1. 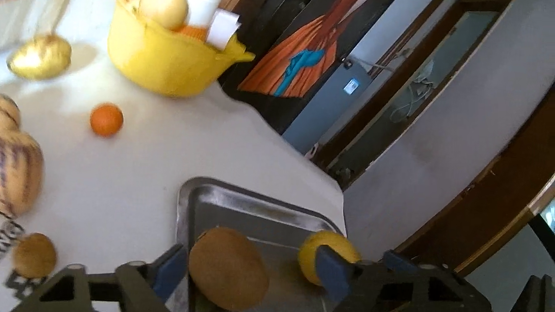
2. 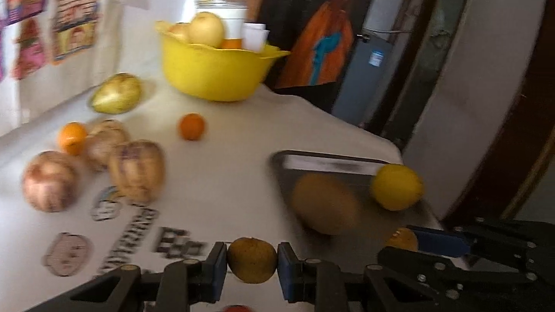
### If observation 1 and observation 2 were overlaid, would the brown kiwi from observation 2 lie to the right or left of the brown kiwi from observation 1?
right

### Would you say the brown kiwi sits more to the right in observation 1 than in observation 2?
no

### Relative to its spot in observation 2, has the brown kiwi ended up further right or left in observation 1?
left

